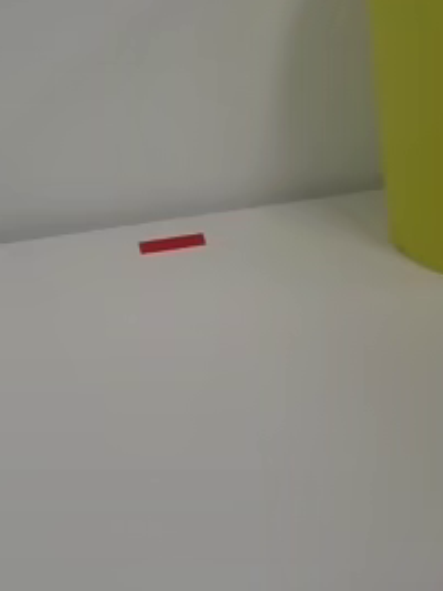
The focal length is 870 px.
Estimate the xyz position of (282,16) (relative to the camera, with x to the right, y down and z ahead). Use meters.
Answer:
(0.041, -0.188, 0.593)

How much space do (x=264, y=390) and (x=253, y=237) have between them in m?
0.180

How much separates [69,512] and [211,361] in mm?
130

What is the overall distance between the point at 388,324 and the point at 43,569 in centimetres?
24.1

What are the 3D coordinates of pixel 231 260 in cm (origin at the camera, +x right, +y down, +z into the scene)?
(0.7, -2.3, 58.3)

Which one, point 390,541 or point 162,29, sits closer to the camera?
point 390,541

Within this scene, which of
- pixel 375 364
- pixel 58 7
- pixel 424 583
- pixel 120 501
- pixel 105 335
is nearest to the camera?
pixel 424 583

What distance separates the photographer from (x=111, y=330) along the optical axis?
52.1 cm

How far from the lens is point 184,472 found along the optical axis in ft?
1.315

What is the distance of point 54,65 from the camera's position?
58.9cm

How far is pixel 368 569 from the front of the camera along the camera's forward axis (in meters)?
0.340

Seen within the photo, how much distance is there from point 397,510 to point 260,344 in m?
0.151

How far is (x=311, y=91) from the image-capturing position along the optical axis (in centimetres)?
62.1

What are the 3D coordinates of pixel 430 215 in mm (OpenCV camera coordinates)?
(126, -48, 530)

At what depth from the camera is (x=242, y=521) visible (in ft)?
1.212

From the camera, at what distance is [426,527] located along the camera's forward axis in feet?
1.166

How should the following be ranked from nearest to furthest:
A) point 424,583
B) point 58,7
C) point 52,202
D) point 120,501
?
point 424,583
point 120,501
point 58,7
point 52,202

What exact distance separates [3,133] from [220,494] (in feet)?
1.100

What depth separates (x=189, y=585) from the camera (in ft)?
1.119

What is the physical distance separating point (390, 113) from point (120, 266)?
0.667ft

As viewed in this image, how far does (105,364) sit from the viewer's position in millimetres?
489

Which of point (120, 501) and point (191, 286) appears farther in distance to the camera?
point (191, 286)

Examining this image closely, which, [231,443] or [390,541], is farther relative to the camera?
[231,443]
